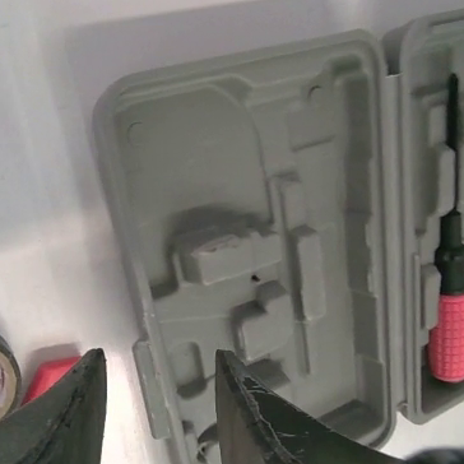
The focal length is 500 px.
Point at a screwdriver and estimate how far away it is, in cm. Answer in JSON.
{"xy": [450, 338], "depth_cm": 26.5}
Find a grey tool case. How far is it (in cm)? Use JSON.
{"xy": [278, 179], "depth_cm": 21.1}
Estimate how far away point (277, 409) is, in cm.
9.7
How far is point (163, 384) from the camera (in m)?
0.19
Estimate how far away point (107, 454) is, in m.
0.22
